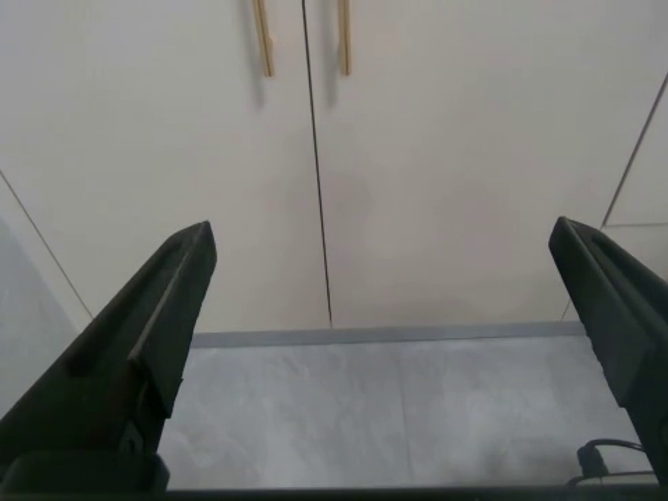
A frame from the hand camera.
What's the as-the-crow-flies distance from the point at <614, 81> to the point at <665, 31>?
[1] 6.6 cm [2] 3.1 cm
[1]
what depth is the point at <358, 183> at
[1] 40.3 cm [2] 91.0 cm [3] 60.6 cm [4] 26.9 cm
[3]
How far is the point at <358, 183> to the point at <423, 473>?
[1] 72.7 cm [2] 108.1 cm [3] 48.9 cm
[3]
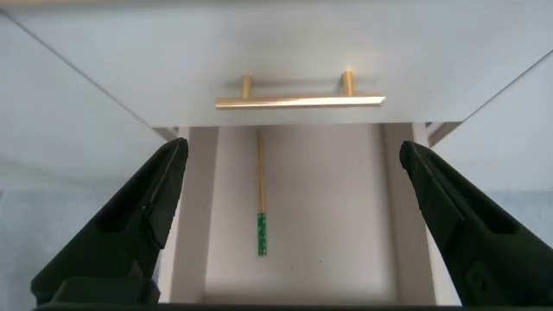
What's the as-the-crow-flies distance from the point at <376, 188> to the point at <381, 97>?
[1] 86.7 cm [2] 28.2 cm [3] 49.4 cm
[2]
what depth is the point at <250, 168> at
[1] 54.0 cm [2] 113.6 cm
[1]
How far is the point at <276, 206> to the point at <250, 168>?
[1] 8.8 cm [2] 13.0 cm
[1]
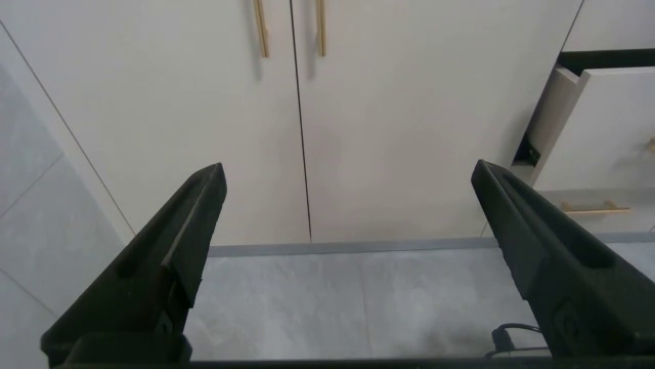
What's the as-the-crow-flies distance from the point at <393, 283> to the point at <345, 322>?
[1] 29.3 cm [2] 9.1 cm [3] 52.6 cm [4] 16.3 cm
[4]
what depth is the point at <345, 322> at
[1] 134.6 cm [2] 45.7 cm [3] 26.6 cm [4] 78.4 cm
[4]
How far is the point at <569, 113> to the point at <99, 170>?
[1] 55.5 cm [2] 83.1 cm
[2]
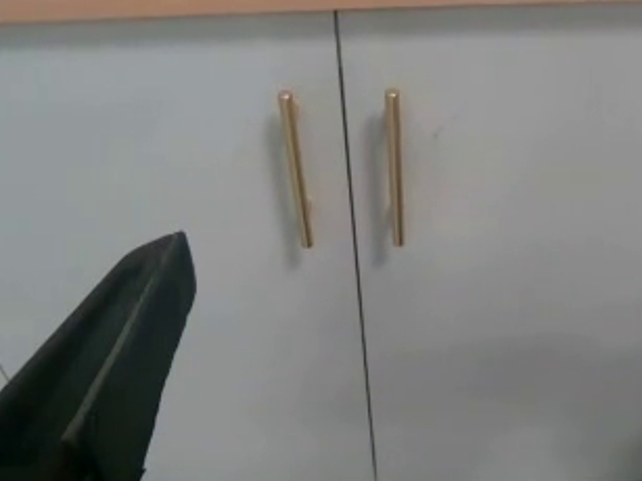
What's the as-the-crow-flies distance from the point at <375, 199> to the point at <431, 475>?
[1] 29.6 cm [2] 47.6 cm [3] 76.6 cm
[2]
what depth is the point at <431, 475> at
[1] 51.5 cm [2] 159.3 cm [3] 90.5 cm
[3]
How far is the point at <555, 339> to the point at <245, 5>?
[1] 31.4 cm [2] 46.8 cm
[2]
